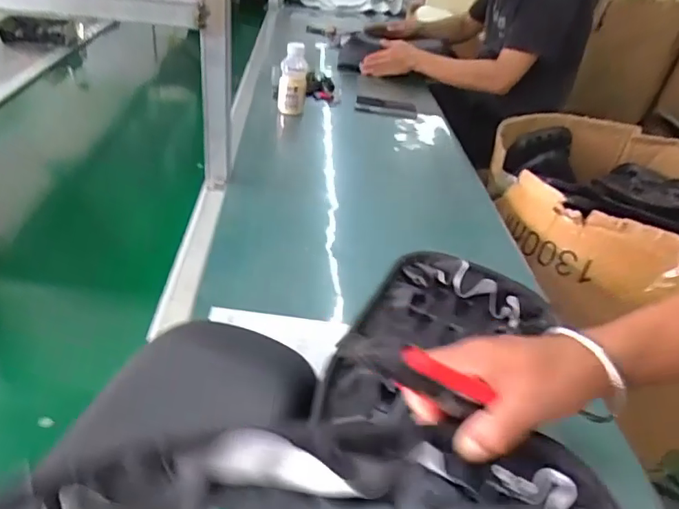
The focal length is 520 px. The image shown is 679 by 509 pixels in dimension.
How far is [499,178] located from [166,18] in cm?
74.6

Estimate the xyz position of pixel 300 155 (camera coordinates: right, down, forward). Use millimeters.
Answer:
(-100, -254, 1337)

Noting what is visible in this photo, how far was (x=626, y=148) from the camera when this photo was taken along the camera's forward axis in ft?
4.78

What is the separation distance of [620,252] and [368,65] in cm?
97.4

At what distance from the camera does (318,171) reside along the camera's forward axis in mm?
1359

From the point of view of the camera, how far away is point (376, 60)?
5.243ft

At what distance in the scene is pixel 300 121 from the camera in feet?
4.24

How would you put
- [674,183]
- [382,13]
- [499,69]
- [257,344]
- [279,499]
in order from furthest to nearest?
[382,13], [499,69], [674,183], [257,344], [279,499]

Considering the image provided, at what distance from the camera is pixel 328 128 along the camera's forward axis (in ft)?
4.43

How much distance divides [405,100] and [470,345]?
1.23m

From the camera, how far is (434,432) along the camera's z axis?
12.75 inches

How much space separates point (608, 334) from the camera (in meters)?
0.35

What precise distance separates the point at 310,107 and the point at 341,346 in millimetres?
969

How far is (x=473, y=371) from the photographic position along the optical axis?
1.076 ft

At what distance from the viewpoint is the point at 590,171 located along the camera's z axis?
147.5 centimetres

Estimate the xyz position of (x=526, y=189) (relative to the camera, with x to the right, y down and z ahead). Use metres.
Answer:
(0.364, -0.128, 1.057)

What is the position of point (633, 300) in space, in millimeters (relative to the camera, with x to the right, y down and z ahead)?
(515, 81, 961)

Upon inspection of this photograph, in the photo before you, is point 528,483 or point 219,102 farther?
point 219,102

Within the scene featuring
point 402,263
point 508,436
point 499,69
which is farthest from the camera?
point 499,69

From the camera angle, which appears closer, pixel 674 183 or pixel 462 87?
pixel 674 183

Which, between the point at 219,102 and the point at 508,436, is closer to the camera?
the point at 508,436

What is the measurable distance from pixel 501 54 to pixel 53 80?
141.4 centimetres

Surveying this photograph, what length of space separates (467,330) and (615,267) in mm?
499
